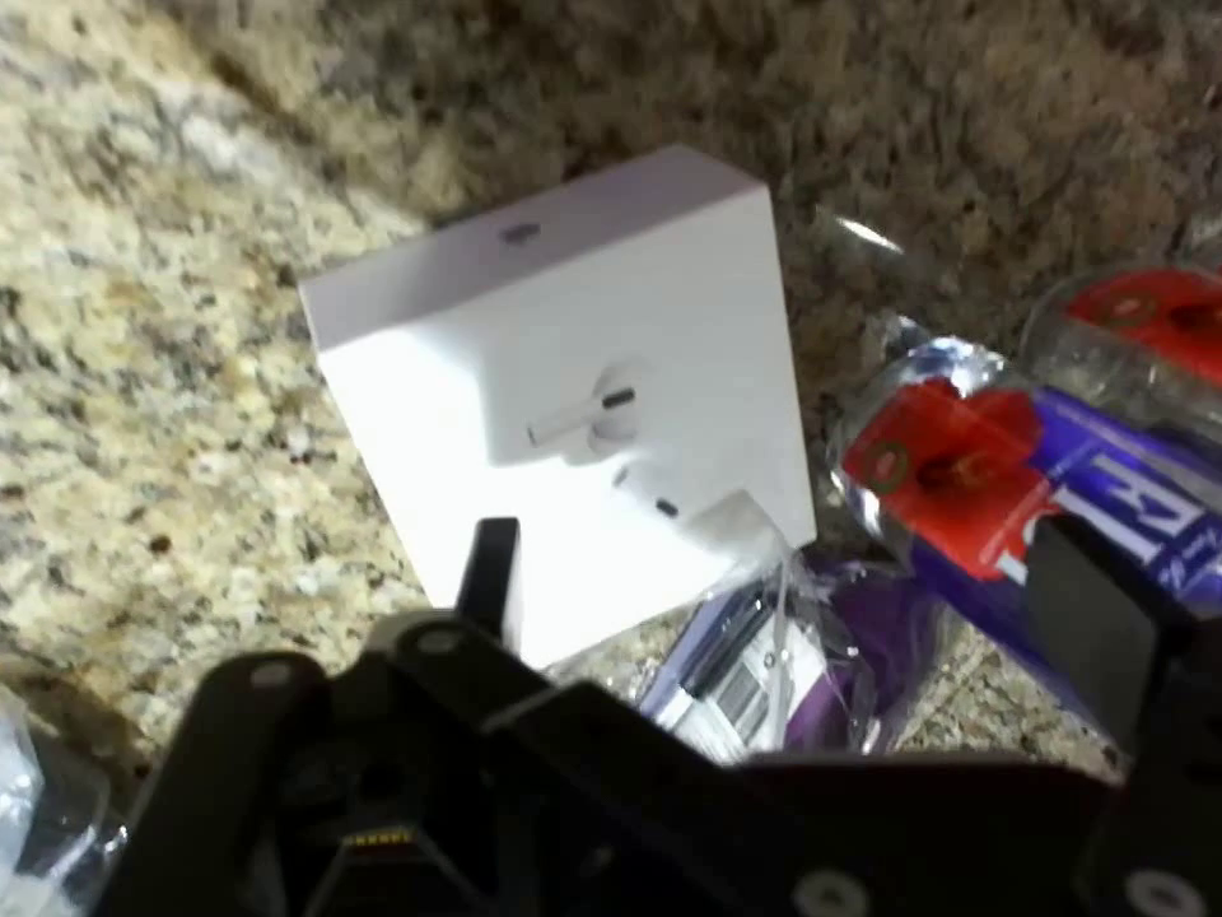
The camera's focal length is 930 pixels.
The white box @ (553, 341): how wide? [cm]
10.0 centimetres
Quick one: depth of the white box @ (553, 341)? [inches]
7.8 inches
